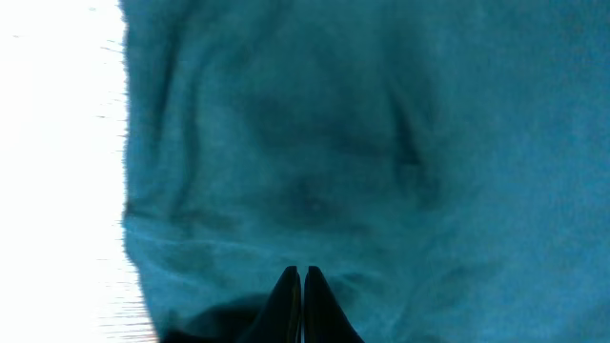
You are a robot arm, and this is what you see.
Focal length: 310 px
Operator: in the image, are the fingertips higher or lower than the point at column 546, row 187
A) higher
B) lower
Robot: B
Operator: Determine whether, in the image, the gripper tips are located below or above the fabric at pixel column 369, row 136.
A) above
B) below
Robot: B
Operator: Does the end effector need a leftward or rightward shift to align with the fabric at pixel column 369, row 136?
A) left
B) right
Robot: B
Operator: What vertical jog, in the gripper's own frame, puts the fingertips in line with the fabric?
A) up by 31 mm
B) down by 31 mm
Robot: A
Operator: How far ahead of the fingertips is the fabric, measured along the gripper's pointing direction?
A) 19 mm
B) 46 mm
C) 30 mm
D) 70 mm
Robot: B
